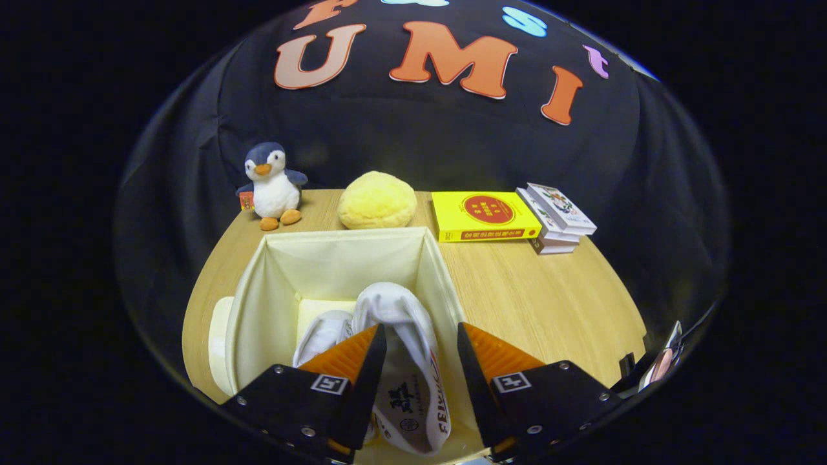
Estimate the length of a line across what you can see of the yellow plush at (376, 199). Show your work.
Actual size ≈ 15.4 cm
Opposite edges: (339, 201), (415, 197)
Apparent size = √((415 - 339)² + (201 - 197)²) = 76 px
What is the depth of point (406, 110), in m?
0.52
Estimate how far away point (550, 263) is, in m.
0.47
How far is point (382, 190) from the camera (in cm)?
39.0
